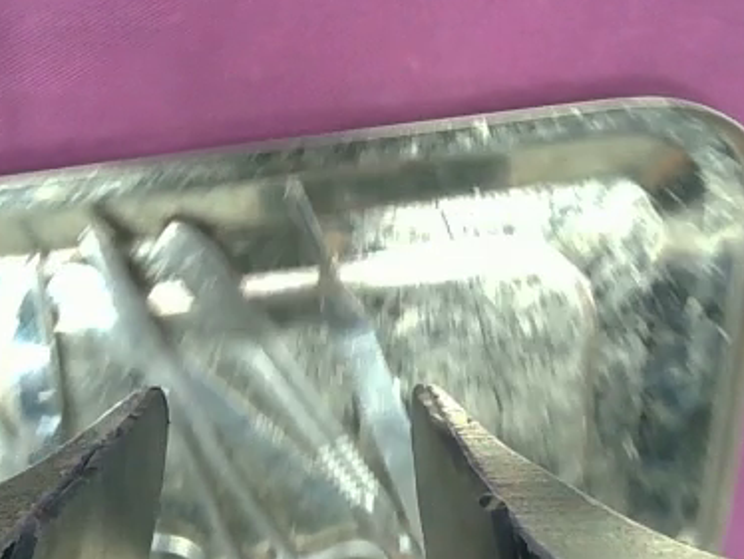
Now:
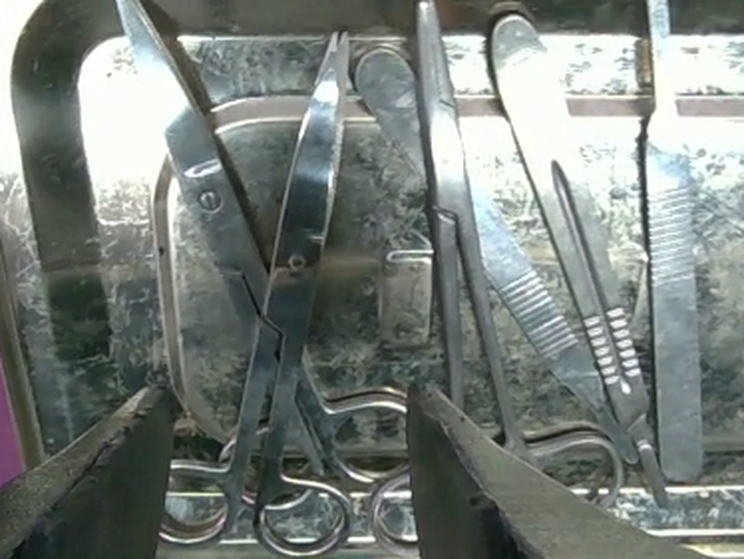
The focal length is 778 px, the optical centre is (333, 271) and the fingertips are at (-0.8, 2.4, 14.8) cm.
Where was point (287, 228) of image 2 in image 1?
[27, 413]
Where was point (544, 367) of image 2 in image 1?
[295, 492]
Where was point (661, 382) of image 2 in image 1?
[400, 490]
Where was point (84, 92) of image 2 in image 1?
out of view
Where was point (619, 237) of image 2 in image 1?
[326, 382]
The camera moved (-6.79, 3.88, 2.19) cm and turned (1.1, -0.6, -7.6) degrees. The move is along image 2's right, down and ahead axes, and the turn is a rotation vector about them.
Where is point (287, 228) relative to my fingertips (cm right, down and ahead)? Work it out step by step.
Same point in image 1: (27, 413)
Lens distortion: small
Corrected for the turn = (27, 413) rotated by (-1.1, 0.6, 7.6) degrees = (18, 387)
Shift in x = 18 − 287 = -269 px
Pixels from centre = 18 − 333 = -315 px
Depth = (focal length × move right − pixels from centre × move ahead) ÷ shift = (778 × (-6.79) − (-315) × 2.19) ÷ (-269) = (-5282.62 − (-689.85)) ÷ (-269) = -4592.77 ÷ (-269) = 17.1 cm
Right of the camera = (x − centre x) × depth ÷ focal length = (287 − 333) × 17.1 ÷ 778 = -1.0 cm
Down from the camera = (y − centre y) × depth ÷ focal length = (228 − 271) × 17.1 ÷ 778 = -0.9 cm
Offset = (right, down, depth) − fingertips = (-1.0, -0.9, 17.1) − (-0.8, 2.4, 14.8) = (-0.2, -3.3, 2.3) cm
Between the fingers? no
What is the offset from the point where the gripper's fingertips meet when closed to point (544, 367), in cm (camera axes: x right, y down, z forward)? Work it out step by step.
Same point in image 1: (295, 492)
Lens distortion: small
Corrected for the turn = (295, 492) rotated by (-1.1, 0.6, 7.6) degrees = (273, 502)
Shift in x = 273 − 544 = -271 px
Pixels from centre = 273 − 333 = -60 px
Depth = (focal length × move right − pixels from centre × move ahead) ÷ shift = (778 × (-6.79) − (-60) × 2.19) ÷ (-271) = (-5282.62 − (-131.4)) ÷ (-271) = -5151.22 ÷ (-271) = 19.0 cm
Right of the camera = (x − centre x) × depth ÷ focal length = (544 − 333) × 19.0 ÷ 778 = 5.2 cm
Down from the camera = (y − centre y) × depth ÷ focal length = (367 − 271) × 19.0 ÷ 778 = 2.3 cm
Offset = (right, down, depth) − fingertips = (5.2, 2.3, 19.0) − (-0.8, 2.4, 14.8) = (6.0, -0.1, 4.2) cm
Between the fingers? no
